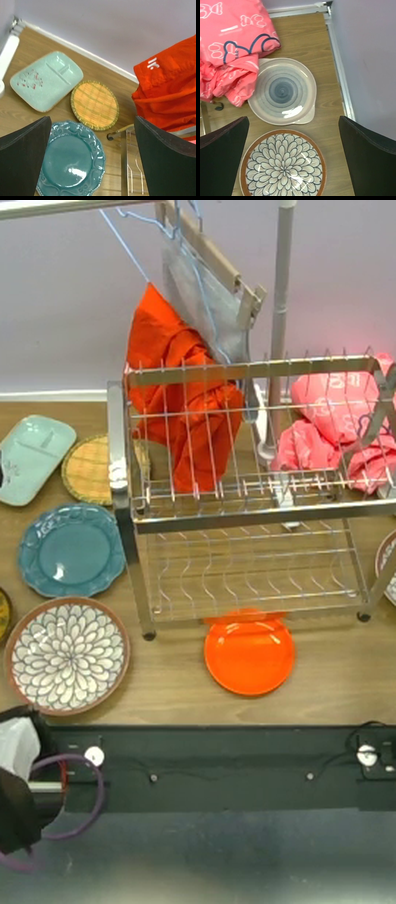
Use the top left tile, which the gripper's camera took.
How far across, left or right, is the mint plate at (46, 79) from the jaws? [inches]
left 6.0
